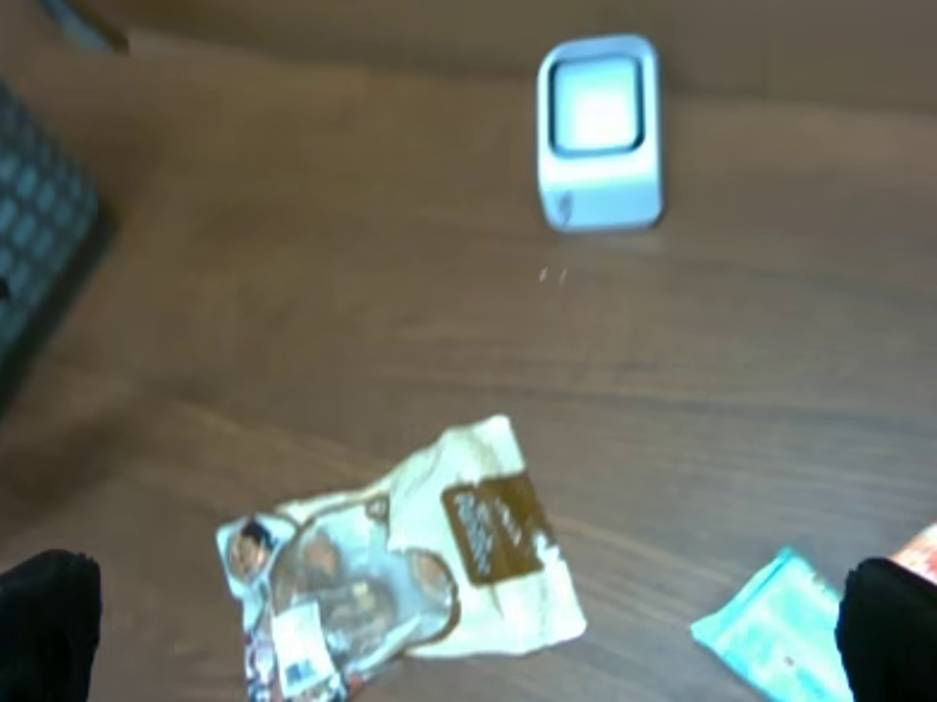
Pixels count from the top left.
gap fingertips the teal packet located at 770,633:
0.407 m
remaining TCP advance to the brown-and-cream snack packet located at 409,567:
0.324 m
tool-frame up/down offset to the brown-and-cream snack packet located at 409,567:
down: 0.295 m
